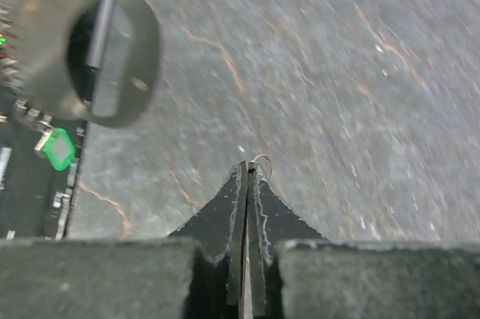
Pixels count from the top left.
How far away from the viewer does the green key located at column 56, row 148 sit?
It's about 367 mm away.
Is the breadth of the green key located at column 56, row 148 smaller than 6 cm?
yes
